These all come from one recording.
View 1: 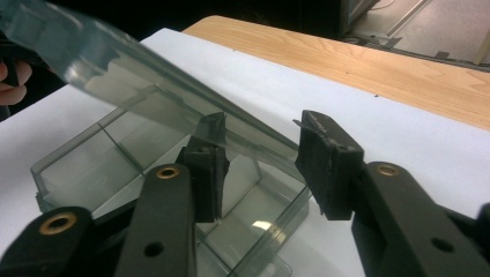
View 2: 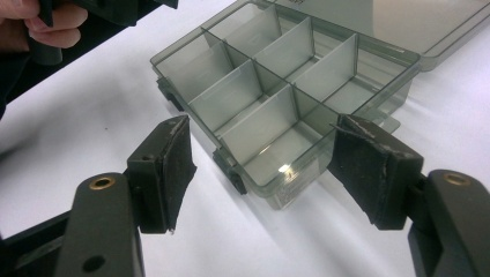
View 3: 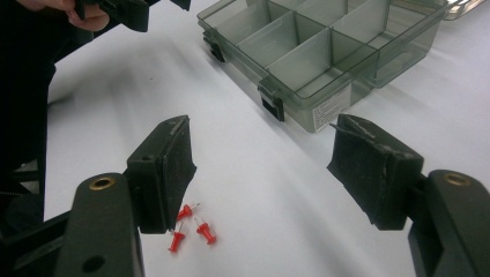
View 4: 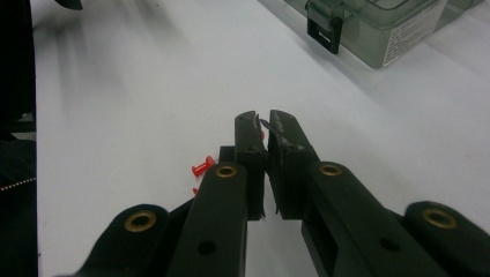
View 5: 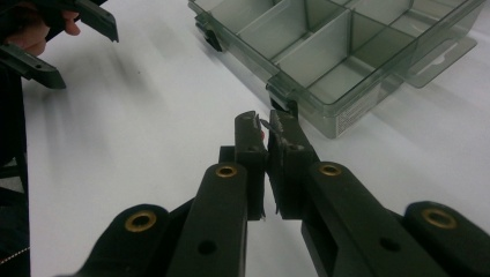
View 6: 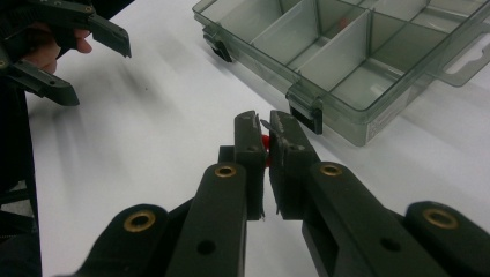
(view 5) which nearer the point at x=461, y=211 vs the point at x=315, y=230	the point at x=315, y=230
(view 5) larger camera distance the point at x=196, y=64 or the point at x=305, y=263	the point at x=196, y=64
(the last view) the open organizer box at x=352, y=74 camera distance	18 centimetres
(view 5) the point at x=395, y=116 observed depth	16 centimetres
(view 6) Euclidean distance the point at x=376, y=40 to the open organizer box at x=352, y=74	3 centimetres
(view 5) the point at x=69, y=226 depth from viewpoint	20 centimetres
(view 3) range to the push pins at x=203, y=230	17 centimetres
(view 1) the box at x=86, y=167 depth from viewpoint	20 centimetres
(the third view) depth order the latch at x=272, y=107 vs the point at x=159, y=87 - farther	the point at x=159, y=87
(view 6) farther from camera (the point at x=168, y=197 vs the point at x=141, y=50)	the point at x=141, y=50
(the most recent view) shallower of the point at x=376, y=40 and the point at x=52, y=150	the point at x=376, y=40
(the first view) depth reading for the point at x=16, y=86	22 centimetres
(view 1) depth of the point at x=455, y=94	24 centimetres
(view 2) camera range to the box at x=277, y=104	18 centimetres
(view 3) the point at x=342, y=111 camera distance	19 centimetres
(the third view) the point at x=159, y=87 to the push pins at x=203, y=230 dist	19 centimetres
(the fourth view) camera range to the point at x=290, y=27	18 centimetres
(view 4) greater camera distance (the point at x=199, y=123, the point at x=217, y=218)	the point at x=199, y=123
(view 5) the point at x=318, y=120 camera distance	16 centimetres
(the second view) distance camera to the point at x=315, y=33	22 centimetres
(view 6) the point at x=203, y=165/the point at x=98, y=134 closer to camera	the point at x=203, y=165
